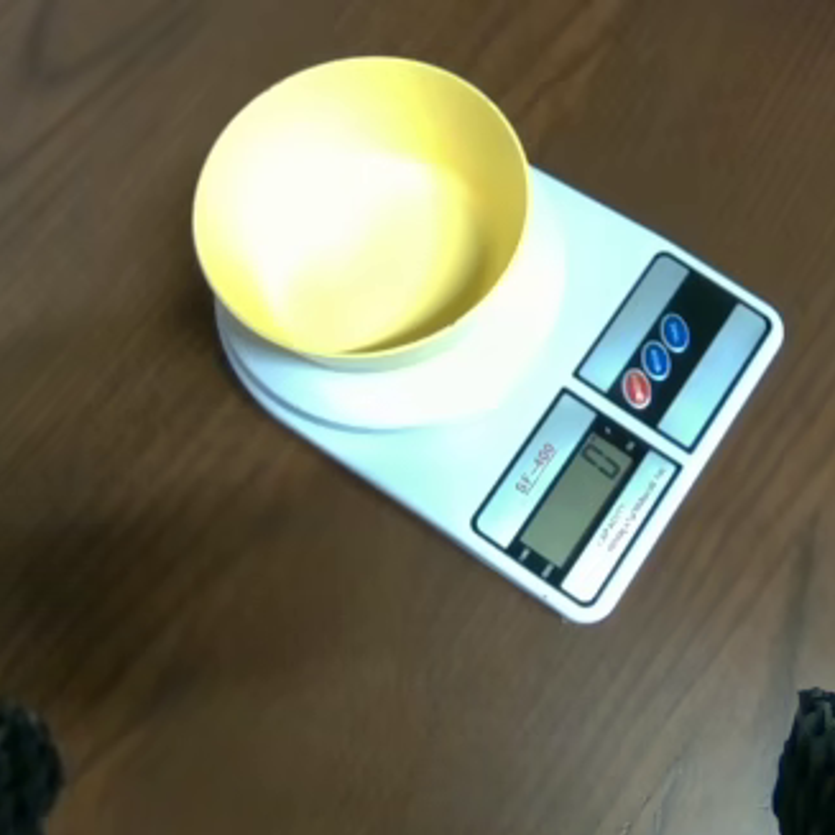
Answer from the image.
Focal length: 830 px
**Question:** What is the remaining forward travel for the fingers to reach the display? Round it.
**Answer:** 0.22m

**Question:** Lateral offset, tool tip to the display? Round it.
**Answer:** right 0.07m

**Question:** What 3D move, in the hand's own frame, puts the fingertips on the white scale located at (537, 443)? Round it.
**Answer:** right 0.04m, down 0.06m, forward 0.22m

